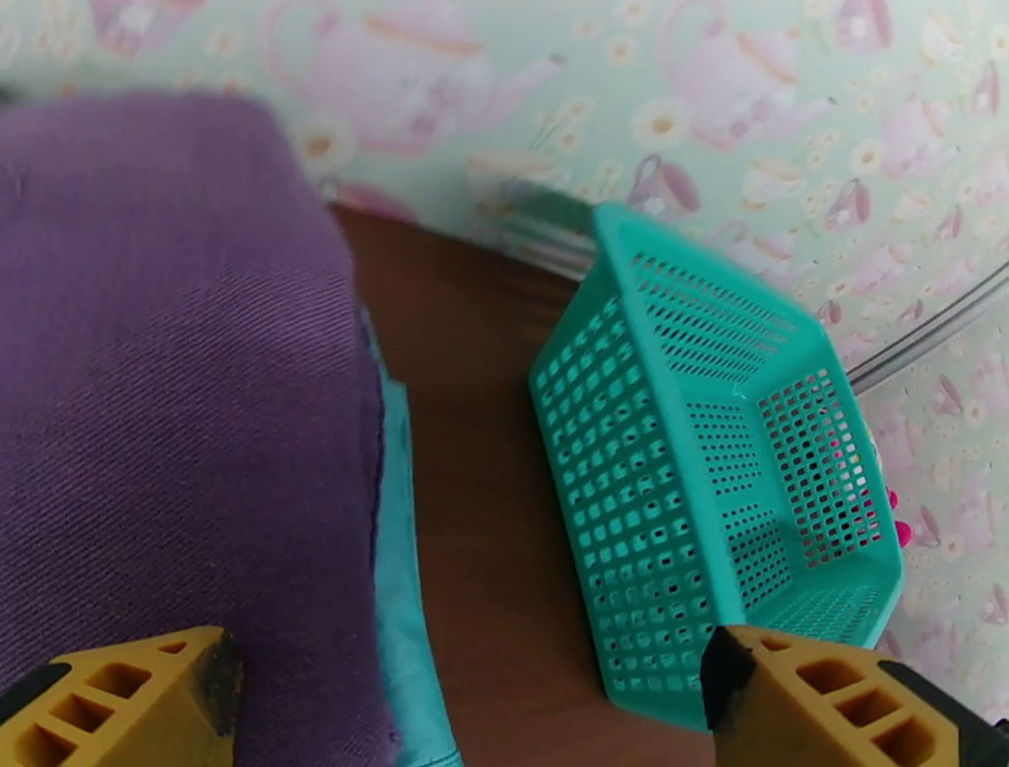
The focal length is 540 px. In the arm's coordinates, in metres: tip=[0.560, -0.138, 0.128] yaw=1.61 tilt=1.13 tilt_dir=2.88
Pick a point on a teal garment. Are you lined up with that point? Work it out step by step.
Teal garment: at (415, 699)
Where the gripper would land if lowered straight down: (451, 663)
Error right in the picture ≈ 0.015 m (as if seen from straight overhead; perspective puts the point's pixel left of the landing spot)
Error up in the picture ≈ -0.009 m
Picture right, in the arm's axes = (cos(yaw), sin(yaw)) = (cos(1.61), sin(1.61)) = (-0.039, 0.999)
Picture up, in the arm's axes = (-sin(yaw), cos(yaw)) = (-0.999, -0.039)
Move = error right · picture right + error up · picture up = 0.015 · (-0.039, 0.999) + (-0.009) · (-0.999, -0.039) = (0.008, 0.015) m
Goal = tip + move = (0.560, -0.138) + (0.008, 0.015) = (0.568, -0.123) m
Distance to move = √(0.008² + 0.015²) = 0.017 m
Lined up (within 0.02 m)? 0.017 < 0.02, so yes
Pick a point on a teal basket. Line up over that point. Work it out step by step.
Teal basket: at (727, 464)
Where the gripper would land if lowered straight down: (451, 663)
Error right in the picture ≈ 0.297 m
Error up in the picture ≈ 0.155 m
Picture right, in the arm's axes = (cos(yaw), sin(yaw)) = (cos(1.61), sin(1.61)) = (-0.039, 0.999)
Picture up, in the arm's axes = (-sin(yaw), cos(yaw)) = (-0.999, -0.039)
Move = error right · picture right + error up · picture up = 0.297 · (-0.039, 0.999) + 0.155 · (-0.999, -0.039) = (-0.166, 0.291) m
Goal = tip + move = (0.560, -0.138) + (-0.166, 0.291) = (0.394, 0.153) m
Distance to move = √((-0.166)² + 0.291²) = 0.335 m
Lined up before moving (within 0.02 m)? 0.335 ≥ 0.02, so no
